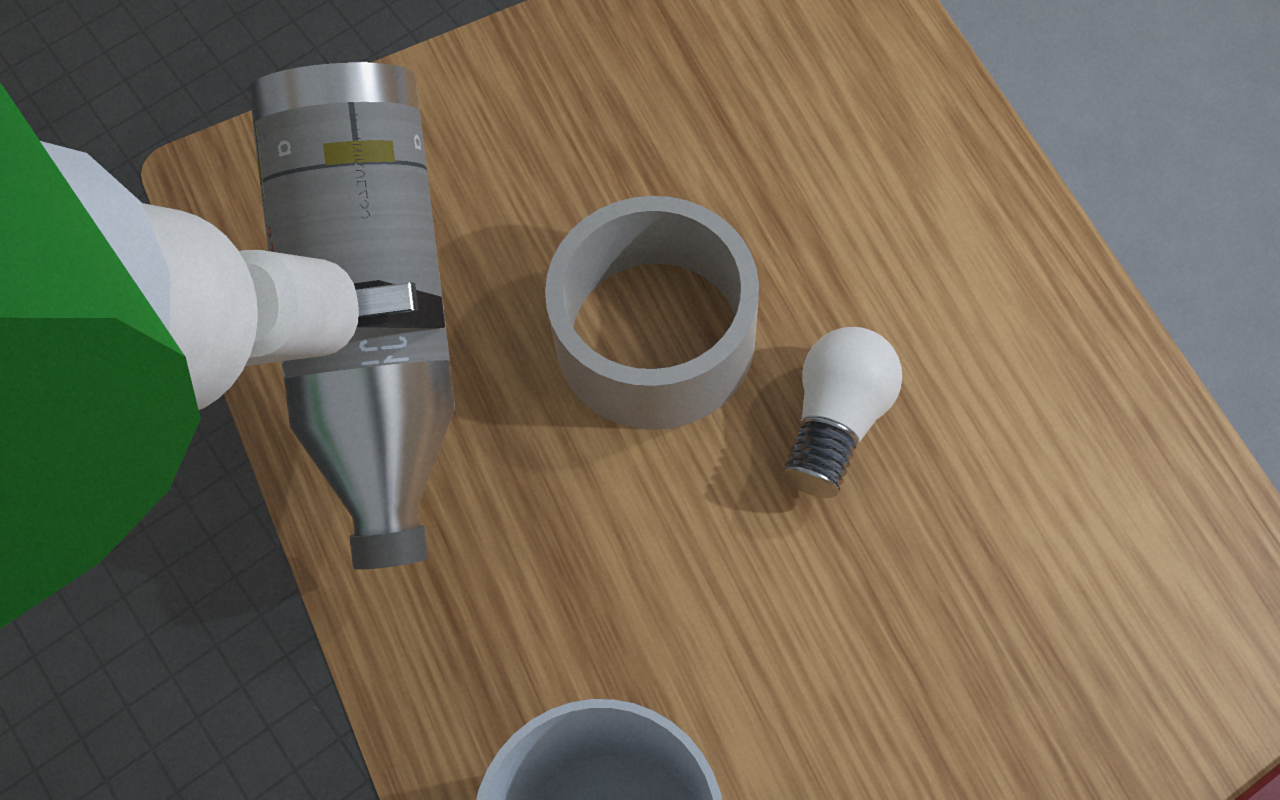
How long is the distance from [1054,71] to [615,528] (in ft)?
3.764

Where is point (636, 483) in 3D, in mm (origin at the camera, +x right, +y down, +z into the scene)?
(-2, 36, 645)

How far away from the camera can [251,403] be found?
0.667m

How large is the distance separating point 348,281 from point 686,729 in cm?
24.1

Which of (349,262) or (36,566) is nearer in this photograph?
(36,566)

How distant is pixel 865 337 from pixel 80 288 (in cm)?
40.9

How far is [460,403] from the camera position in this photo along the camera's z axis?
0.663m

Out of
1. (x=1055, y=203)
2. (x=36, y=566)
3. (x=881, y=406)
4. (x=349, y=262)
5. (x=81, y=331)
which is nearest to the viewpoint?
(x=81, y=331)

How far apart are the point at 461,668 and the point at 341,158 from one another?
0.215 metres

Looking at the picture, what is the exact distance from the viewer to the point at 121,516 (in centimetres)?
32.1

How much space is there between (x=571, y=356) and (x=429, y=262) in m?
0.076

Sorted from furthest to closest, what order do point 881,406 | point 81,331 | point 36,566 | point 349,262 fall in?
point 881,406 → point 349,262 → point 36,566 → point 81,331

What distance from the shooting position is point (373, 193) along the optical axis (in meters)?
0.562

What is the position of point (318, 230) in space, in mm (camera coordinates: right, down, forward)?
(-122, -64, 559)

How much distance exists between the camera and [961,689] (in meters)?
0.604

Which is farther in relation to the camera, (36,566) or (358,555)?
(358,555)

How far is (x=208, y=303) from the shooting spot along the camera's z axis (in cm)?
40.1

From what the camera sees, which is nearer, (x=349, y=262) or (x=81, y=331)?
(x=81, y=331)

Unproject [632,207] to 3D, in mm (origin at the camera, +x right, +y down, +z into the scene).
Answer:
(-3, -84, 645)

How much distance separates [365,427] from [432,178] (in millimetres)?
191

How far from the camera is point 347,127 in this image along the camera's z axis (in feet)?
1.834

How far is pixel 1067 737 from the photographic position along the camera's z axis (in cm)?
59.4

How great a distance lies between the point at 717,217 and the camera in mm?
641
